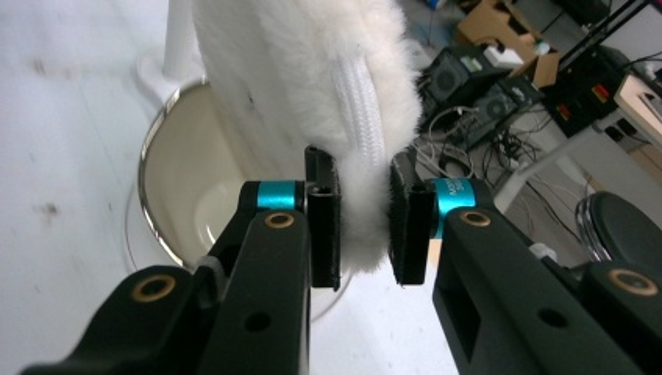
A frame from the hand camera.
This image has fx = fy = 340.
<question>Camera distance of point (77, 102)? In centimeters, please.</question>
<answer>Relative to the camera, point (77, 102) sits at a depth of 24.5 centimeters.</answer>
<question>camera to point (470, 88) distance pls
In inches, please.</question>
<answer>The z-distance from the camera to point (470, 88) is 54.6 inches.</answer>
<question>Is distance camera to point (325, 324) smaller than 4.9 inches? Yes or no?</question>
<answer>no</answer>
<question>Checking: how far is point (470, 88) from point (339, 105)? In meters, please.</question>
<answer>A string stretched from point (470, 88) to point (339, 105) would measure 1.458 meters.</answer>
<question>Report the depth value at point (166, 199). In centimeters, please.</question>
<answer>Measured from the camera, point (166, 199) is 17.7 centimeters away.</answer>
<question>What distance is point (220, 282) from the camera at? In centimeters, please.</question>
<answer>The depth of point (220, 282) is 6.8 centimeters.</answer>
